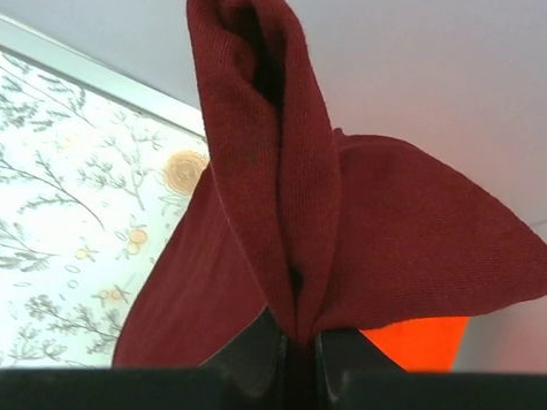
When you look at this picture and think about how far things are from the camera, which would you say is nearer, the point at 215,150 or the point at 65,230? The point at 215,150.
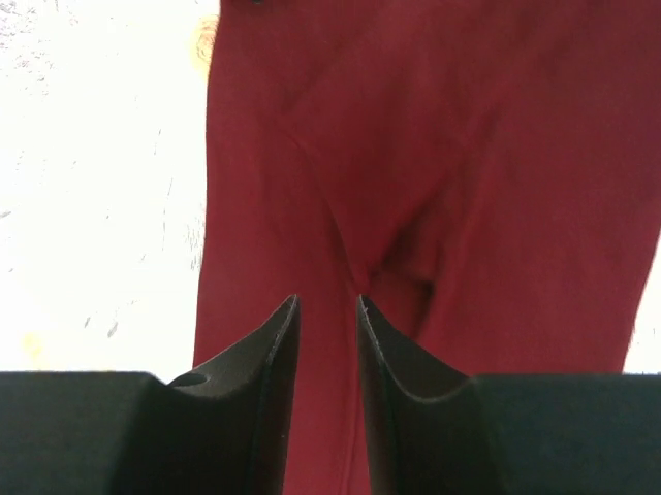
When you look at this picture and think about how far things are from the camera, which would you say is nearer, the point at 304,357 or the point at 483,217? The point at 483,217.
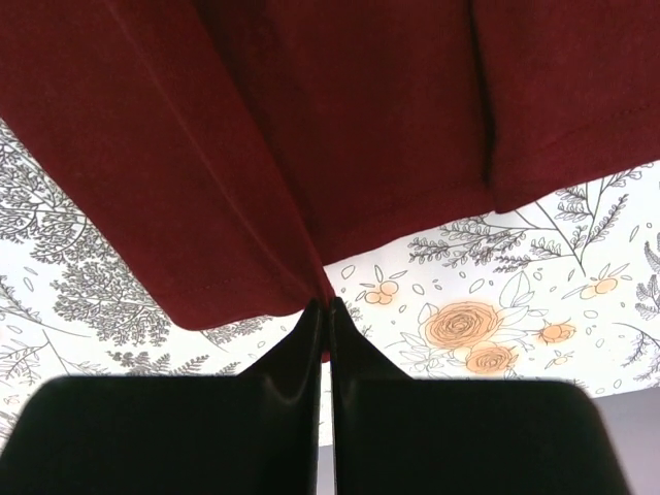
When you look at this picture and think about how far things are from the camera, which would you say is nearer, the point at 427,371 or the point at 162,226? The point at 162,226.
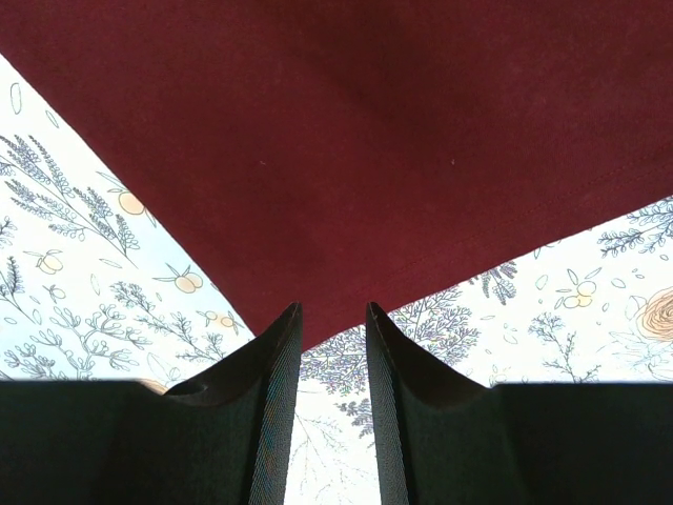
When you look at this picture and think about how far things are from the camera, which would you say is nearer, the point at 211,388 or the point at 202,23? The point at 211,388.
